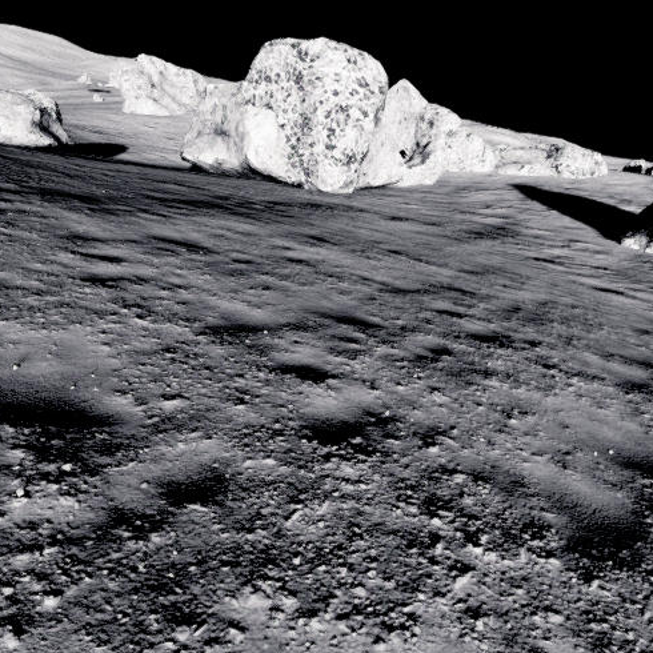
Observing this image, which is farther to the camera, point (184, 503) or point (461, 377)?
point (461, 377)

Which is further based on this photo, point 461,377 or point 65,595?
point 461,377

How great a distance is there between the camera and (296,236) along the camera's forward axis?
11415mm

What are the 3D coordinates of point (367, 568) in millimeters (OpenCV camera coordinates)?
(244, 1450, 2495)

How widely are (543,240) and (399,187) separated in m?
15.8

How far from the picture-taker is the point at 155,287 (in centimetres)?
595

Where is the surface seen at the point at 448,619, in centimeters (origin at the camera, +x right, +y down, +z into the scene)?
(68, 162, 231)

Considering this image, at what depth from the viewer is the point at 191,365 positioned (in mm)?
4211

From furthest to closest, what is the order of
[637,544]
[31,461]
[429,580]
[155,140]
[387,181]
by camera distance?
[155,140] → [387,181] → [637,544] → [31,461] → [429,580]

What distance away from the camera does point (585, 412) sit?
5.18 metres

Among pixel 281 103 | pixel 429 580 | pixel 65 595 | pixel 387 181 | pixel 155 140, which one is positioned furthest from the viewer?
pixel 155 140

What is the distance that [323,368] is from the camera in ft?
15.6

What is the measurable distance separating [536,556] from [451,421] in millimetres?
1550

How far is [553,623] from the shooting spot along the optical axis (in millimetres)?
2433

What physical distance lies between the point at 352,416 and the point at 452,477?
40.3 inches

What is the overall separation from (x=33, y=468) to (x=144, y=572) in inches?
43.0

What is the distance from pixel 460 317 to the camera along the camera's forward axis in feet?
25.3

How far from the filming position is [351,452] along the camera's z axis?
3488mm

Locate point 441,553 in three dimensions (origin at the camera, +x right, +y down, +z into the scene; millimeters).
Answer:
(749, 1477, 2722)

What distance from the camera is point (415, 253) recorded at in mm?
12511

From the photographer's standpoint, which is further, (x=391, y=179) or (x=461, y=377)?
(x=391, y=179)

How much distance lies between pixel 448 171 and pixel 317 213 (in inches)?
1108

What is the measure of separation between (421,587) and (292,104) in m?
24.6
